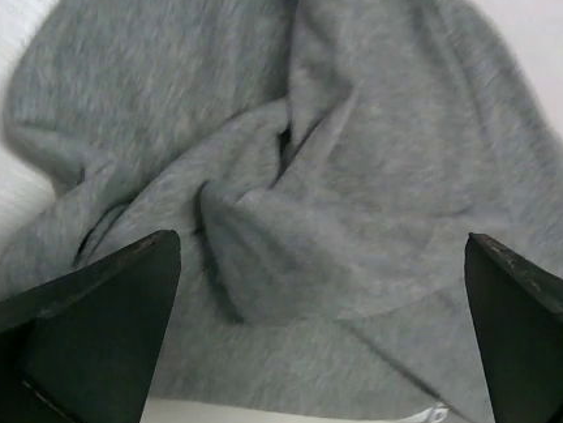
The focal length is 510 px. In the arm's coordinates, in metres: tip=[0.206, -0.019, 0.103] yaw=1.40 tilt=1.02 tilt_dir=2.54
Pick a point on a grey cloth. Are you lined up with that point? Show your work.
Grey cloth: at (265, 80)
Where the gripper would land, going straight down: (226, 226)
Error right in the picture ≈ 0.024 m
Error up in the picture ≈ 0.065 m
Picture right, in the arm's axes = (cos(yaw), sin(yaw)) = (cos(1.40), sin(1.40)) = (0.170, 0.985)
Picture up, in the arm's axes = (-sin(yaw), cos(yaw)) = (-0.985, 0.170)
Move = error right · picture right + error up · picture up = 0.024 · (0.170, 0.985) + 0.065 · (-0.985, 0.170) = (-0.060, 0.035) m
Target = tip + move = (0.206, -0.019) + (-0.060, 0.035) = (0.146, 0.016) m
Distance to move = √((-0.060)² + 0.035²) = 0.069 m
Lined up (within 0.02 m)? 0.069 ≥ 0.02, so no
